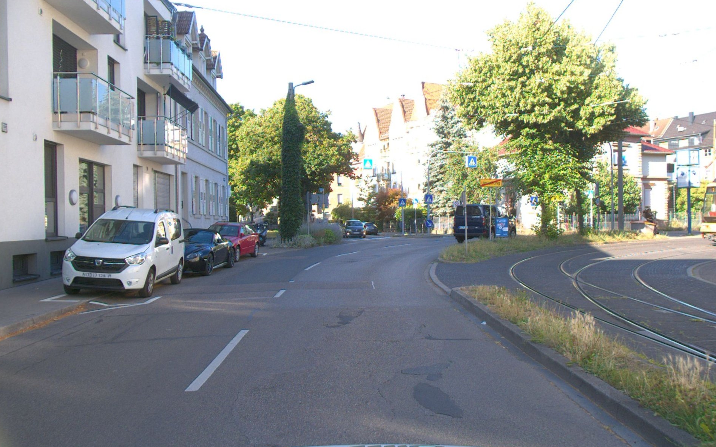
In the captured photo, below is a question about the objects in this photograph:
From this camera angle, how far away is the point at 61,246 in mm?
15987

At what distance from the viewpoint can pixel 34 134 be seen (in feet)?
48.1

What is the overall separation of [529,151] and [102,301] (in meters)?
24.1

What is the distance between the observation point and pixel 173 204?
2677 centimetres

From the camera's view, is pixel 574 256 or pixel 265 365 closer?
pixel 265 365

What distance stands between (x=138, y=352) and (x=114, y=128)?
12.6m

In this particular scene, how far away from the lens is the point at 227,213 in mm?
39619

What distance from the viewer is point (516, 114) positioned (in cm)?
3020

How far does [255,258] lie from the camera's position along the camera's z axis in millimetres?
26254

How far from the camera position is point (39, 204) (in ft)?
48.6

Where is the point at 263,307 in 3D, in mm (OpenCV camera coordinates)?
(-1761, 1479, 11344)

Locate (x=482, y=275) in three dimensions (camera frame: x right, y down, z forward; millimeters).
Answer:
(3387, 1337, 16535)

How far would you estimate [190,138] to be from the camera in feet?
97.4

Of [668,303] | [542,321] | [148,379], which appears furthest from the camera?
[668,303]

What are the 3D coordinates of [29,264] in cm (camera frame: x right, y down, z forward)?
(-788, 93, 1472)

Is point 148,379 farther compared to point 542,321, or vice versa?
point 542,321

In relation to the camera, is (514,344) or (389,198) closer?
(514,344)

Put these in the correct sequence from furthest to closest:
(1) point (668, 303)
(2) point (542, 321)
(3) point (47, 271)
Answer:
(3) point (47, 271) → (1) point (668, 303) → (2) point (542, 321)

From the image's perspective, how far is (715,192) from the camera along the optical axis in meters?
31.4

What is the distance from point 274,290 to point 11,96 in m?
7.15

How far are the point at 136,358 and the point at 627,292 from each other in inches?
364

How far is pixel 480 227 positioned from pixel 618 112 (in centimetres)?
1084

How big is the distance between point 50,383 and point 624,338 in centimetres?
659
